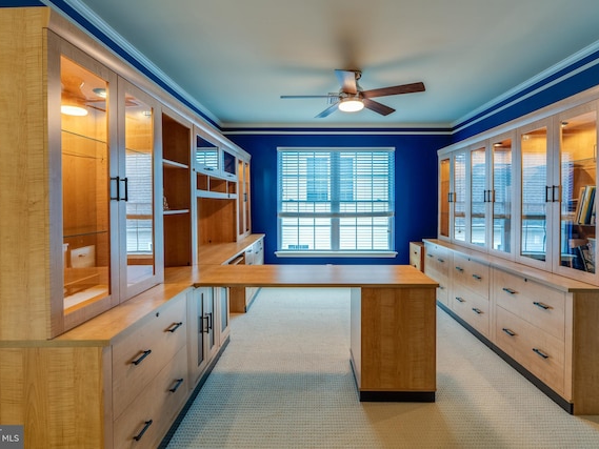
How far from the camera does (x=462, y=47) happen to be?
2.85m

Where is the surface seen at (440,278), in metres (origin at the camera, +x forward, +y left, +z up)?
(4.46, -1.77, -0.68)

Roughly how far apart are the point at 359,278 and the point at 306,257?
10.9 feet

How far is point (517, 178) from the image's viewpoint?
309cm

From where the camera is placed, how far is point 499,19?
2419 mm

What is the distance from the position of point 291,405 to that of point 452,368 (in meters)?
1.40

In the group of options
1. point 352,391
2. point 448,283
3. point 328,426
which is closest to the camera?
point 328,426

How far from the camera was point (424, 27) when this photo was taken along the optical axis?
2.53m

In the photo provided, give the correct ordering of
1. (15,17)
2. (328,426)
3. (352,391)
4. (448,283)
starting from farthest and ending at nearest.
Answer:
(448,283)
(352,391)
(328,426)
(15,17)

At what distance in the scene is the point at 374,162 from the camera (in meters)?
5.66

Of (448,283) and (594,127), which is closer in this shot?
(594,127)

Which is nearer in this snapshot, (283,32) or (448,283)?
(283,32)

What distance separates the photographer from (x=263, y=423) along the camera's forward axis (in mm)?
2124

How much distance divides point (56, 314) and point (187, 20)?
203 centimetres

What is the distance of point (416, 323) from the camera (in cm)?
224

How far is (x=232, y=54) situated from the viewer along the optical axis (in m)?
2.91

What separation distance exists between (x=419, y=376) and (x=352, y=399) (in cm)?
47

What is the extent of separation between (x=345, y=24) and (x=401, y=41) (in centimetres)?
54

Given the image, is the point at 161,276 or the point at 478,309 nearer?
the point at 161,276

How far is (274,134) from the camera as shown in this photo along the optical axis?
5555mm

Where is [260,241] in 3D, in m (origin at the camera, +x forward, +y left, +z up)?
(5.32, 0.60, -0.26)

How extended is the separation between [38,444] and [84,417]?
8.4 inches

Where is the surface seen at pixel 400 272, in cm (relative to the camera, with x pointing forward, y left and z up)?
(256, -73, -35)
